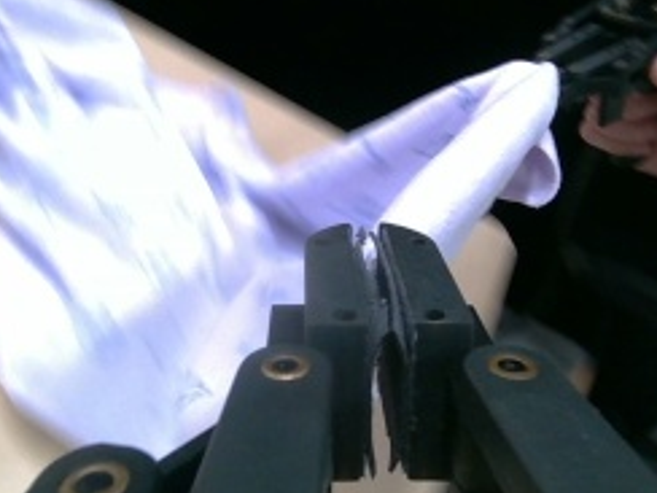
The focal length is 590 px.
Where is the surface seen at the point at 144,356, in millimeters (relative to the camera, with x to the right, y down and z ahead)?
(-90, 54, 282)

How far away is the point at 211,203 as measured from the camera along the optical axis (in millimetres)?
382

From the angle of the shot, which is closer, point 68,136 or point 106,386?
point 106,386

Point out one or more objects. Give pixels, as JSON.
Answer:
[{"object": "cloth", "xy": [146, 249]}]

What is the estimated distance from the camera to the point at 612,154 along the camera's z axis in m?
0.392

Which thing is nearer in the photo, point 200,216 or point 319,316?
point 319,316

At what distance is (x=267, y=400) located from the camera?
6.6 cm

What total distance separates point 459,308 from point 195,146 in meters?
0.368

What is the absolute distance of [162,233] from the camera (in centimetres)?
34.7

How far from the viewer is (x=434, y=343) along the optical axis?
0.079m

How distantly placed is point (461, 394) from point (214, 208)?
32.4 centimetres

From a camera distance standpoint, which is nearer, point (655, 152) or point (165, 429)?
point (165, 429)

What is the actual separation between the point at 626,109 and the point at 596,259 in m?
0.145

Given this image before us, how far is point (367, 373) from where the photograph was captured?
0.266 feet

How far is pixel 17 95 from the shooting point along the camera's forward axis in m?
0.381

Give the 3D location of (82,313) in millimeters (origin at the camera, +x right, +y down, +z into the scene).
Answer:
(-120, 33, 280)

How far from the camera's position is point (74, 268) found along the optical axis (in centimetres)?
29.9

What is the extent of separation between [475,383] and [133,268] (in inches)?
10.92
